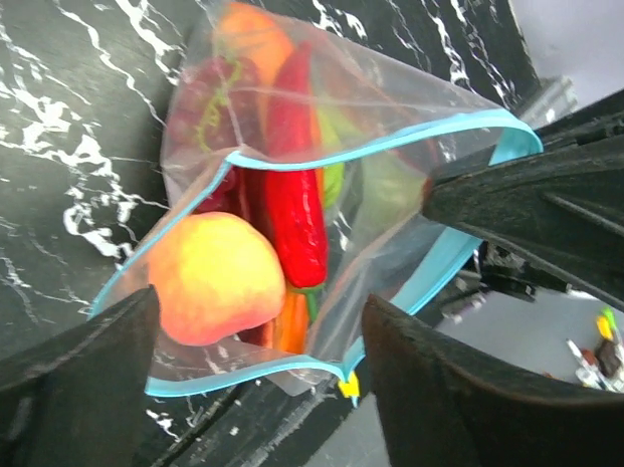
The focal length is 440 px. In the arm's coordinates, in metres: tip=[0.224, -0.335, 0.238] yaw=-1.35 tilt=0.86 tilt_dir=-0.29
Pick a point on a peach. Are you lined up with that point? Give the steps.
Peach: pixel (213, 263)
Going straight down, the gripper lands at: (191, 266)
Error right in the image ~ 0.009 m
Error up in the image ~ 0.001 m
Image right, in the arm's axes = (cos(yaw), sin(yaw)) = (cos(-1.35), sin(-1.35)) = (0.219, -0.976)
Image up, in the arm's axes = (-sin(yaw), cos(yaw)) = (0.976, 0.219)
Move = error right * image right + error up * image up = 0.009 * (0.219, -0.976) + 0.001 * (0.976, 0.219) = (0.003, -0.009) m
Target = tip + move = (0.224, -0.335) + (0.003, -0.009) = (0.227, -0.344) m
Length of the move = sqrt(0.003**2 + (-0.009)**2) = 0.009 m
Lined up (within 0.02 m)? 0.009 < 0.02, so yes
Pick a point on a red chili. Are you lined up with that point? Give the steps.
Red chili: pixel (290, 190)
Going straight down, the gripper lands at: (191, 266)
Error right in the image ~ 0.056 m
Error up in the image ~ 0.036 m
Image right, in the arm's axes = (cos(yaw), sin(yaw)) = (cos(-1.35), sin(-1.35)) = (0.219, -0.976)
Image up, in the arm's axes = (-sin(yaw), cos(yaw)) = (0.976, 0.219)
Move = error right * image right + error up * image up = 0.056 * (0.219, -0.976) + 0.036 * (0.976, 0.219) = (0.047, -0.047) m
Target = tip + move = (0.224, -0.335) + (0.047, -0.047) = (0.271, -0.382) m
Length of the move = sqrt(0.047**2 + (-0.047)**2) = 0.066 m
Lined up (within 0.02 m)? 0.066 >= 0.02, so no
